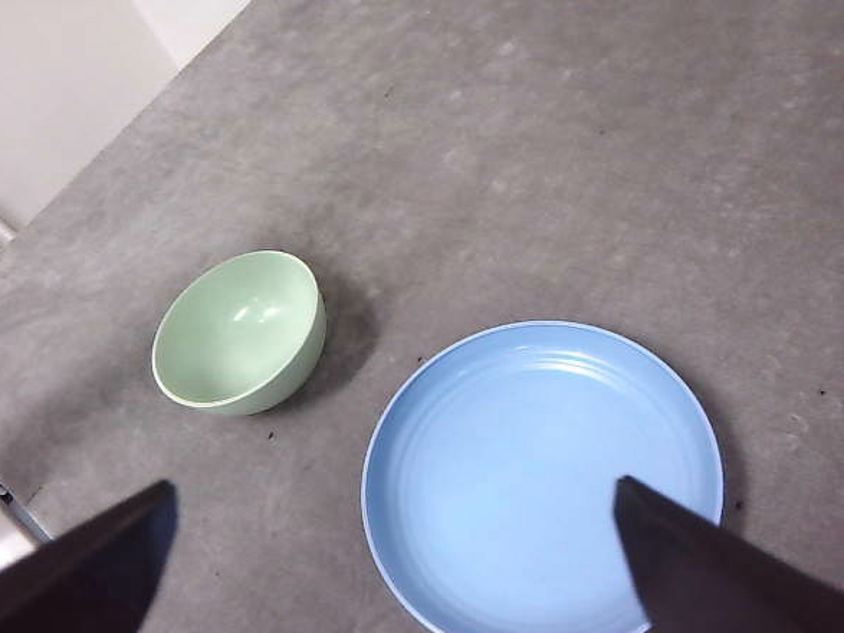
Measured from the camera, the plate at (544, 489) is thirty-eight centimetres away.
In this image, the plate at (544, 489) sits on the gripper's right.
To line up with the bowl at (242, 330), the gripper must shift left.
